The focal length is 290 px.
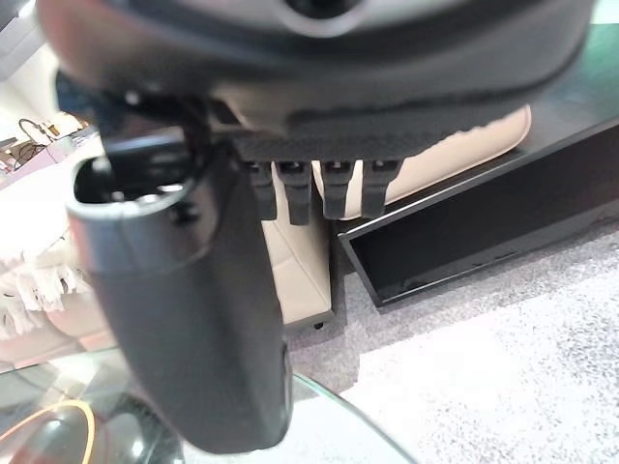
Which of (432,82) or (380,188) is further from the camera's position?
(380,188)

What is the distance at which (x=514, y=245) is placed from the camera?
0.51 m

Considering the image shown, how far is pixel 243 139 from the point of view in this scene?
2.32 inches

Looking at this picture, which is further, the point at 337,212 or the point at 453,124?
the point at 337,212

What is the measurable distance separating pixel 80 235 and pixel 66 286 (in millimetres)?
512

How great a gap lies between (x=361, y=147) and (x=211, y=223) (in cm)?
3.9

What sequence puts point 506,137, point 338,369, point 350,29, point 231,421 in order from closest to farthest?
1. point 350,29
2. point 231,421
3. point 506,137
4. point 338,369

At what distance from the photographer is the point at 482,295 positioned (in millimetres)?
513

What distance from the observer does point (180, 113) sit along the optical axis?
0.05m

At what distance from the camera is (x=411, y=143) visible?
0.07 metres

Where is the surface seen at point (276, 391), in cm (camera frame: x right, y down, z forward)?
(-0.7, 3.5, 6.7)

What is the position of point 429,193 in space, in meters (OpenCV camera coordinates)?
(0.186, -0.072, 0.446)

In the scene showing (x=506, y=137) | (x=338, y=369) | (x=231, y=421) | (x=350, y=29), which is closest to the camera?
(x=350, y=29)

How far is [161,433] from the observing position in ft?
0.55

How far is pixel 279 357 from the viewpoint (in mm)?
71

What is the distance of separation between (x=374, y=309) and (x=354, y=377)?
145 millimetres

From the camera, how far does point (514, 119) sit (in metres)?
0.41

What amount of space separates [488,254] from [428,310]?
146 mm

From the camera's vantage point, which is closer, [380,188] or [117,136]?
[117,136]

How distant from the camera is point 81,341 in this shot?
0.52 meters

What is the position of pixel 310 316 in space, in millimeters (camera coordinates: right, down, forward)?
(5, 142, 546)

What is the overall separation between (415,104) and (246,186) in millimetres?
35

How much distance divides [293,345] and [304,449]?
1.810 feet
